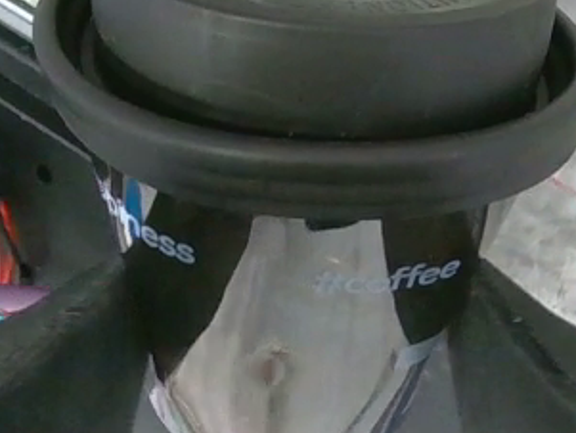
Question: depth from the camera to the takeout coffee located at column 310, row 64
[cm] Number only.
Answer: 8.8

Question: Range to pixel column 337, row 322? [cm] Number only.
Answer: 11.7

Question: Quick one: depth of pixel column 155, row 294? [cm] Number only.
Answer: 12.4

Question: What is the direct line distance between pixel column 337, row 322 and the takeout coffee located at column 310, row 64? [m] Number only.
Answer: 0.045

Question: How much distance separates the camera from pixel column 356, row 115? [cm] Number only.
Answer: 9.2

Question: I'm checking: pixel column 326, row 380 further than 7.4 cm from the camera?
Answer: yes

